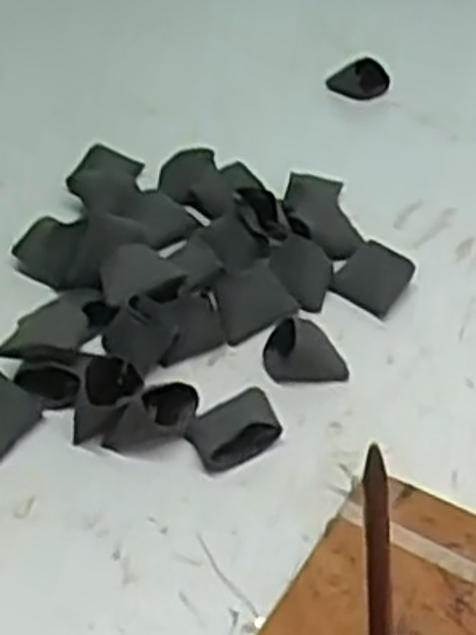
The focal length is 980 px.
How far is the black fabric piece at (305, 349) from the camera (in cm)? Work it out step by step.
Endpoints: (262, 361), (345, 362)
Physical size ≈ 4.3 cm
Size in the image = √((345 − 262)² + (362 − 361)²) = 83 px
Depth = focal length × physical size ÷ size in the image = 980 × 4.3 ÷ 83 = 50.8 cm
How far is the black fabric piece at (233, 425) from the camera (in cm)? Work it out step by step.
Endpoints: (196, 451), (273, 409)
Physical size ≈ 4.2 cm
Size in the image = √((273 − 196)² + (451 − 409)²) = 88 px
Depth = focal length × physical size ÷ size in the image = 980 × 4.2 ÷ 88 = 46.8 cm
